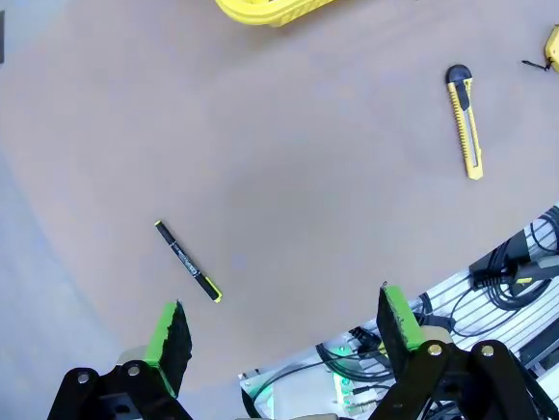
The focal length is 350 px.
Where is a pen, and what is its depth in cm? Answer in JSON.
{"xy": [187, 261], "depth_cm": 44.1}
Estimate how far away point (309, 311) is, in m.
0.45
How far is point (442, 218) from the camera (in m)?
0.41
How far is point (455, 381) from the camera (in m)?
0.08
